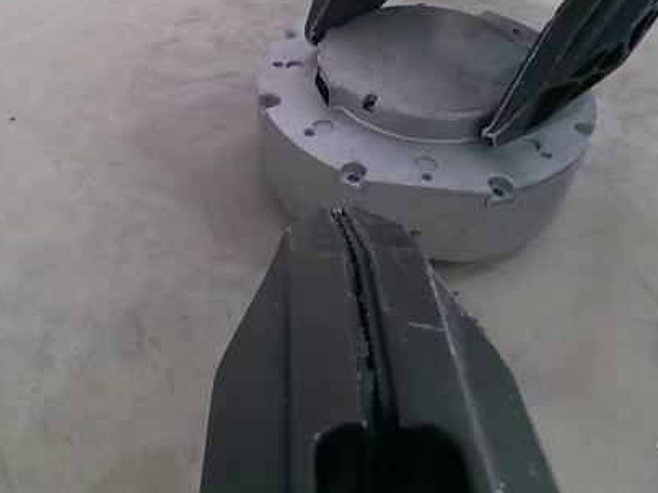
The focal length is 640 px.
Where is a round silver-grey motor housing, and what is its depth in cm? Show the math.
Position in the image: (373, 114)
Edge pixels: (259, 75), (574, 170)
Size in pixels = √((574 - 259)² + (170 - 75)²) = 329 px
Actual size ≈ 8.7 cm
Depth = focal length · actual size / size in pixels = 640 · 8.7 / 329 = 16.9 cm
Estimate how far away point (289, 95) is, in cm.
17.6
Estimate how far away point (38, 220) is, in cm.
17.3
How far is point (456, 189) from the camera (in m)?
0.149
